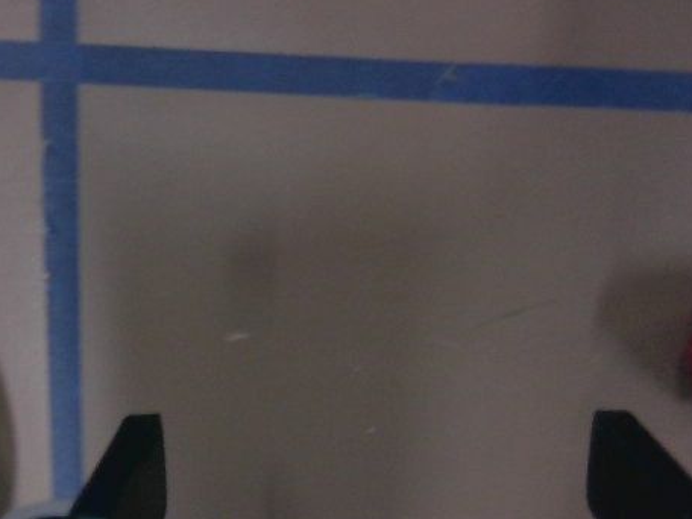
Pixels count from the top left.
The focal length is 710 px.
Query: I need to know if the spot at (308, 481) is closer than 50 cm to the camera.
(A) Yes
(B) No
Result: A
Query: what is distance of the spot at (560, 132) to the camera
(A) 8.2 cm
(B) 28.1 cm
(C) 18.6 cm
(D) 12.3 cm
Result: C
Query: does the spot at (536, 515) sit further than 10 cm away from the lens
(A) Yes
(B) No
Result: A
